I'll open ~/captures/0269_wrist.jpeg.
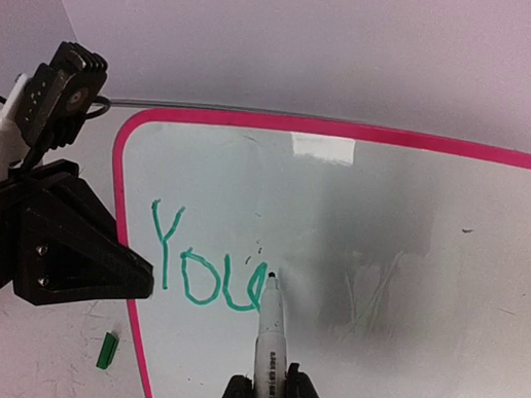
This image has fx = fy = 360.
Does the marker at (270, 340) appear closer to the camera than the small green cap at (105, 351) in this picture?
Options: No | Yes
Yes

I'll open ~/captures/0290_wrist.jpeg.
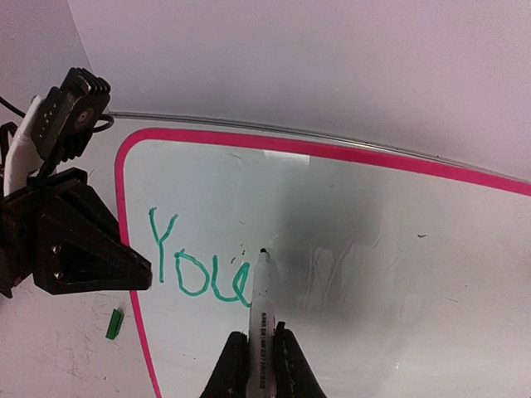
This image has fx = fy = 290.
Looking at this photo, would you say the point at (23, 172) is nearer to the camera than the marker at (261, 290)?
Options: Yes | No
No

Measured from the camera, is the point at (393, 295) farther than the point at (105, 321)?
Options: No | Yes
No

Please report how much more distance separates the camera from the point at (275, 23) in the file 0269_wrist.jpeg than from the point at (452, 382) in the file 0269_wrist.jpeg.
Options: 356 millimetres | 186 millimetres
356 millimetres

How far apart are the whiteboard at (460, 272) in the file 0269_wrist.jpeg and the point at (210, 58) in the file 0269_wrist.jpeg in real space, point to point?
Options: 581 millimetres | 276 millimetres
581 millimetres

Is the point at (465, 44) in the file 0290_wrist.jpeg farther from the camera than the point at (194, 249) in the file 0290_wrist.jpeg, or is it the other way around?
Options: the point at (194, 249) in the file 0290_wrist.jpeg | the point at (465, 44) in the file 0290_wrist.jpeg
the point at (465, 44) in the file 0290_wrist.jpeg

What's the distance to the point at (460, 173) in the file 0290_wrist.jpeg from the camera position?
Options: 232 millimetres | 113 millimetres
113 millimetres

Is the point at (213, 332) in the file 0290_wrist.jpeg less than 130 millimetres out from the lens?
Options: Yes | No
No

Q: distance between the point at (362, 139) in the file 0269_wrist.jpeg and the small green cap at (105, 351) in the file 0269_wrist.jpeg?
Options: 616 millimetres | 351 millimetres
351 millimetres

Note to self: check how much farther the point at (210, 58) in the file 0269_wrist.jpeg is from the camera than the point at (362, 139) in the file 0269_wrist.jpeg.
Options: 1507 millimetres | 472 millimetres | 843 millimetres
472 millimetres

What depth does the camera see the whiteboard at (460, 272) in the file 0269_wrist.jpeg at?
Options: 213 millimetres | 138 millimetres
138 millimetres

